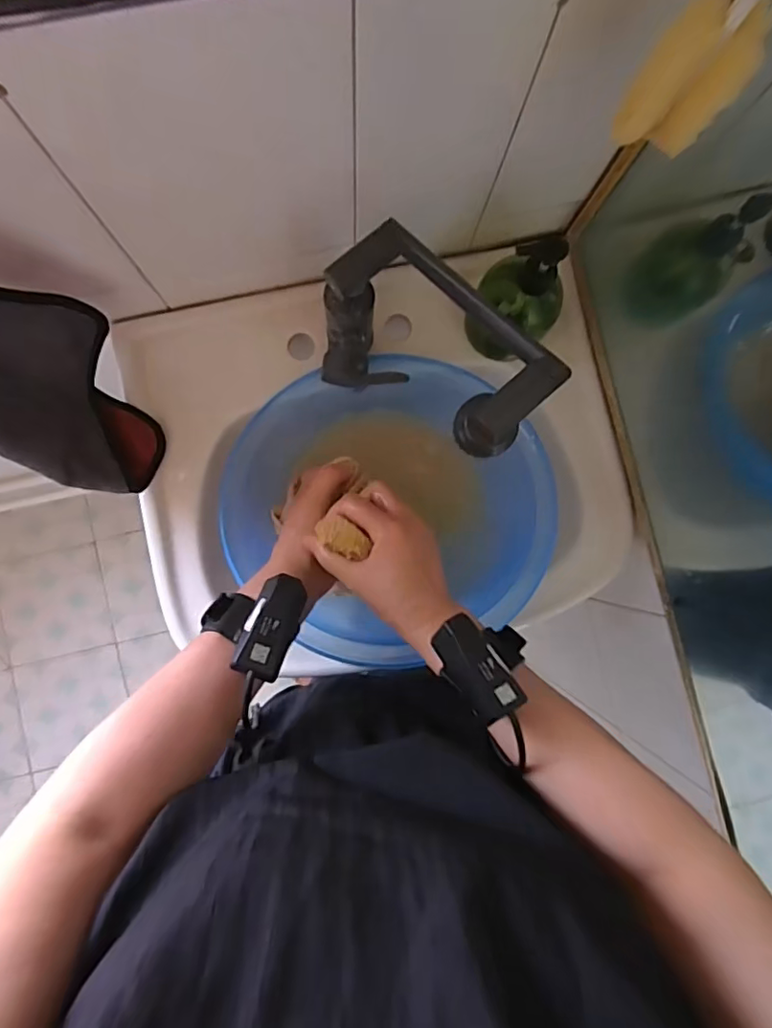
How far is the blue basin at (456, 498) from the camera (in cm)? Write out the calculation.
Edge pixels: (217, 511), (558, 511)
Real span ≈ 35.1 cm
Apparent span = 558 - 217 = 341 px
Focal length ≈ 560 px
Depth = focal length * real span / apparent span = 560 * 35.1 / 341 = 57.6 cm
